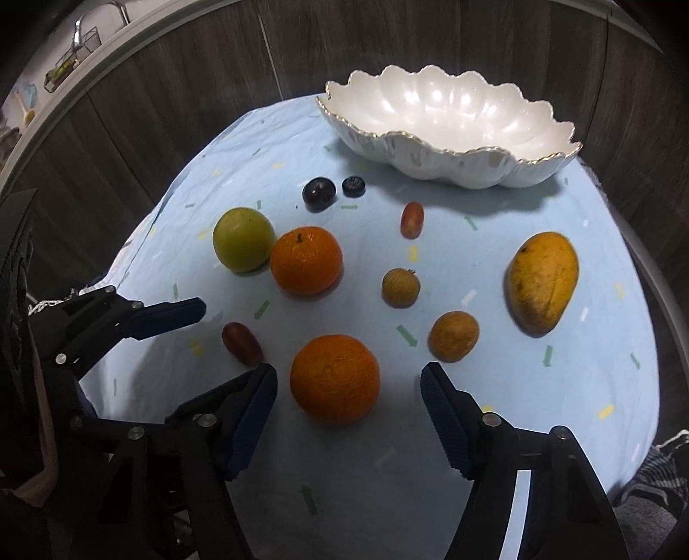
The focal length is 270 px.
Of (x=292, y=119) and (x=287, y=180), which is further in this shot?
(x=292, y=119)

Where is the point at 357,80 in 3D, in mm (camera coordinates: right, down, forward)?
(12, -282, 263)

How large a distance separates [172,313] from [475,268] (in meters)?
0.200

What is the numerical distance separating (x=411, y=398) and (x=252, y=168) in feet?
0.948

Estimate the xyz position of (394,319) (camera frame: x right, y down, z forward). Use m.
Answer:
(0.028, 0.014, 0.159)

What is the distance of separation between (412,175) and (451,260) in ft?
0.256

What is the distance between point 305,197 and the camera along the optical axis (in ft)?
0.696

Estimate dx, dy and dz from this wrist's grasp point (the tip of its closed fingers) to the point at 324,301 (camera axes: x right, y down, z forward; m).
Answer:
(-0.016, -0.033, 0.043)

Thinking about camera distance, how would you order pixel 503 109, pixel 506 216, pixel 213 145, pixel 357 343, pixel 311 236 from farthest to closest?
pixel 213 145 → pixel 503 109 → pixel 506 216 → pixel 311 236 → pixel 357 343

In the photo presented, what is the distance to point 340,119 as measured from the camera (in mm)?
171

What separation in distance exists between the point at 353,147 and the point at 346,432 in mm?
214

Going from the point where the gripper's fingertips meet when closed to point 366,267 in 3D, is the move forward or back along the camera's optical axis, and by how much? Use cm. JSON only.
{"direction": "forward", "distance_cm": 5.3}

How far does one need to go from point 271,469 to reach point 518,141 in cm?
39.6

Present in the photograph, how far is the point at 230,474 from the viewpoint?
60mm

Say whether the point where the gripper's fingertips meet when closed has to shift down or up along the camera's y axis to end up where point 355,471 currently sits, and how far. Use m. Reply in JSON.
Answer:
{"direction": "down", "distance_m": 0.054}

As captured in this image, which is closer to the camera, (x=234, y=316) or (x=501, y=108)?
(x=234, y=316)

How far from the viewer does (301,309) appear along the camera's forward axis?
0.172 metres

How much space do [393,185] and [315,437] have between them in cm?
21.0

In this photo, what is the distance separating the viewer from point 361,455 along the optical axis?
0.120 m

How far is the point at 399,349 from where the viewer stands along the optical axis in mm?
149

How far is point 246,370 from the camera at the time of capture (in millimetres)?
153

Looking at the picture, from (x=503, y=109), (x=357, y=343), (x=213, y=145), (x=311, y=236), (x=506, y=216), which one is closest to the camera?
(x=357, y=343)

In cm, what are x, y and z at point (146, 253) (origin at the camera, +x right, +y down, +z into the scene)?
(-22.3, -4.7, 22.9)

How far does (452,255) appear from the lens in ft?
0.586

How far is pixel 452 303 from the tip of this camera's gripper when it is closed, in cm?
7.8

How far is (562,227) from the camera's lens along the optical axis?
0.177 m

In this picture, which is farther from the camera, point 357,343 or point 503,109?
point 503,109
